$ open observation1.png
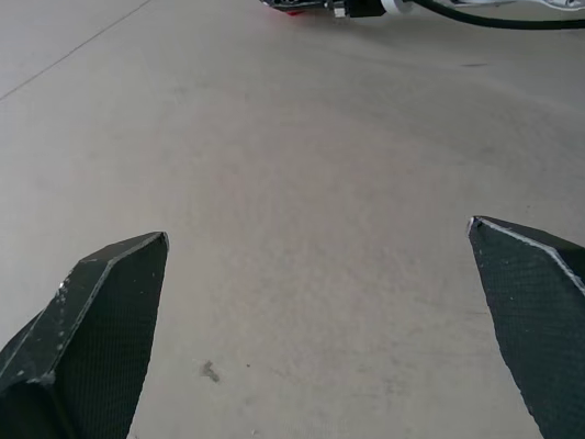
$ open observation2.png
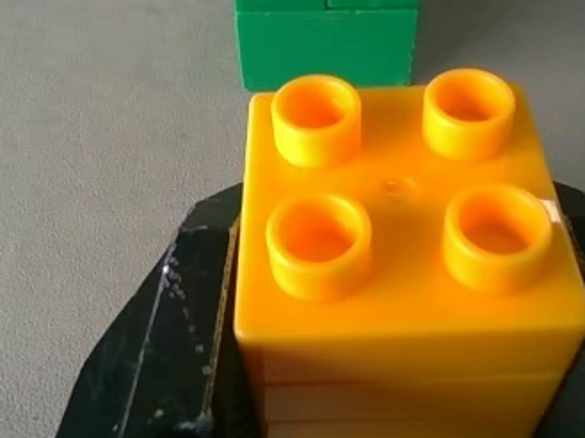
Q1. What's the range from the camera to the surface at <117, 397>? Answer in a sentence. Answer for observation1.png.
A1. The camera is 72 mm from the surface at <117, 397>.

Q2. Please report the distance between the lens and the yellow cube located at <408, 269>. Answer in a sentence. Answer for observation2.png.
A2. It's 67 mm away.

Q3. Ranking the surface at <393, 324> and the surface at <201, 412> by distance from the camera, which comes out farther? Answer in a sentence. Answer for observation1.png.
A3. I'd go with the surface at <393, 324>.

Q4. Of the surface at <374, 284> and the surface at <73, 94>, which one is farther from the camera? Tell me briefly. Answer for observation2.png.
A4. The surface at <73, 94>, by depth.

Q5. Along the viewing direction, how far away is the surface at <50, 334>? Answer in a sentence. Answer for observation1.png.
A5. It's about 61 mm away.

